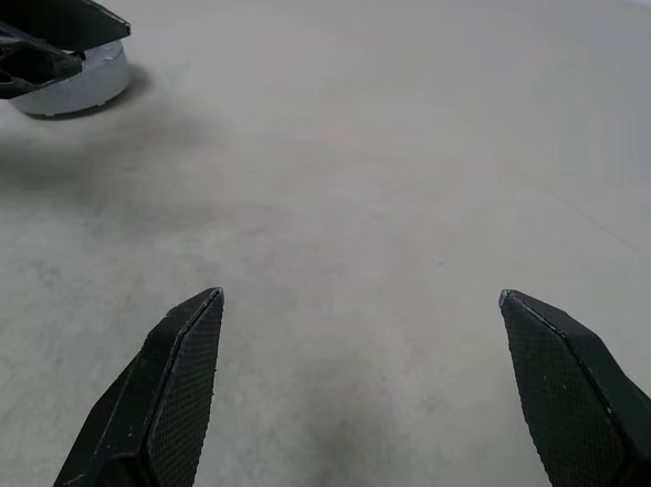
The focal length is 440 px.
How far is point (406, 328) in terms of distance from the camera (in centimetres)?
17.9

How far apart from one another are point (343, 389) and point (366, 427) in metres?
0.016

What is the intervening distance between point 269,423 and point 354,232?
101 millimetres

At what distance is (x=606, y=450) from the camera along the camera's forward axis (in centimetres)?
6.5

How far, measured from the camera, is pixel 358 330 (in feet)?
0.585

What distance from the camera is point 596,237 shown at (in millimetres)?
216

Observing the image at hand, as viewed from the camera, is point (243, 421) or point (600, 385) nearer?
point (600, 385)

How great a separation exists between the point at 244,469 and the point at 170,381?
0.089 metres

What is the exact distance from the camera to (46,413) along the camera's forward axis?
0.497 ft

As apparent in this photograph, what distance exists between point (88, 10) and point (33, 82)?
0.060 metres

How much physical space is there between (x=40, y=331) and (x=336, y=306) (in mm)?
123

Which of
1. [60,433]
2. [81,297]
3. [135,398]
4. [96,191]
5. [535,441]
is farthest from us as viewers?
[96,191]

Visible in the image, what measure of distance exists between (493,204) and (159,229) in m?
0.174

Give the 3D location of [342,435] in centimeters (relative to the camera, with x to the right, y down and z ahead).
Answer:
(0.6, 6.6, 14.9)

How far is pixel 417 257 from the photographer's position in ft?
0.677

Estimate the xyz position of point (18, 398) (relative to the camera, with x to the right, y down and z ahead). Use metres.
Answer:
(-0.112, 0.057, 0.154)

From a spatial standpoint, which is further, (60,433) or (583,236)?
(583,236)

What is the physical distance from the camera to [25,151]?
0.252 meters

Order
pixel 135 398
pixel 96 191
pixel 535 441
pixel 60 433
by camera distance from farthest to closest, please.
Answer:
pixel 96 191 → pixel 60 433 → pixel 535 441 → pixel 135 398

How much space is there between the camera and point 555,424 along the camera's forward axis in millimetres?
78

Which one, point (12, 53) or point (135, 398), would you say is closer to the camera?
point (135, 398)

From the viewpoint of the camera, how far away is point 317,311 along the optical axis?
7.24 inches

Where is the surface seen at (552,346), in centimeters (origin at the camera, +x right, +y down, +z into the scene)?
(4.2, 1.9, 8.1)
